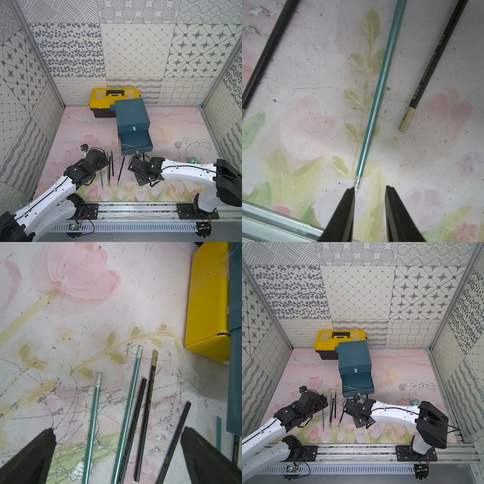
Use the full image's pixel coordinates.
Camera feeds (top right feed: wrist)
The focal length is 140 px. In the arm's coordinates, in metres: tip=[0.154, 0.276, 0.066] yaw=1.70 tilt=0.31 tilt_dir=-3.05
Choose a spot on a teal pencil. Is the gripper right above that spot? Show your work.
Teal pencil: at (378, 94)
Going straight down, the gripper lands at: (368, 159)
Offset right in the image ~ 0.009 m
Offset up in the image ~ 0.065 m
Image right, in the arm's axes = (cos(yaw), sin(yaw)) = (cos(1.70), sin(1.70)) = (-0.129, 0.992)
Image up, in the arm's axes = (-sin(yaw), cos(yaw)) = (-0.992, -0.129)
Move = offset right * image right + offset up * image up = 0.009 * (-0.129, 0.992) + 0.065 * (-0.992, -0.129) = (-0.066, 0.001) m
Goal = tip + move = (0.154, 0.276) + (-0.066, 0.001) = (0.088, 0.277) m
Length of the move = sqrt((-0.066)**2 + 0.001**2) = 0.066 m
Lined up (within 0.02 m)? 0.066 >= 0.02, so no
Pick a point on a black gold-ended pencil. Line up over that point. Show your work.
Black gold-ended pencil: at (428, 69)
Going straight down, the gripper lands at: (368, 159)
Offset right in the image ~ 0.055 m
Offset up in the image ~ 0.088 m
Image right, in the arm's axes = (cos(yaw), sin(yaw)) = (cos(1.70), sin(1.70)) = (-0.129, 0.992)
Image up, in the arm's axes = (-sin(yaw), cos(yaw)) = (-0.992, -0.129)
Move = offset right * image right + offset up * image up = 0.055 * (-0.129, 0.992) + 0.088 * (-0.992, -0.129) = (-0.094, 0.043) m
Goal = tip + move = (0.154, 0.276) + (-0.094, 0.043) = (0.060, 0.319) m
Length of the move = sqrt((-0.094)**2 + 0.043**2) = 0.103 m
Lined up already (within 0.02 m)? 0.103 >= 0.02, so no
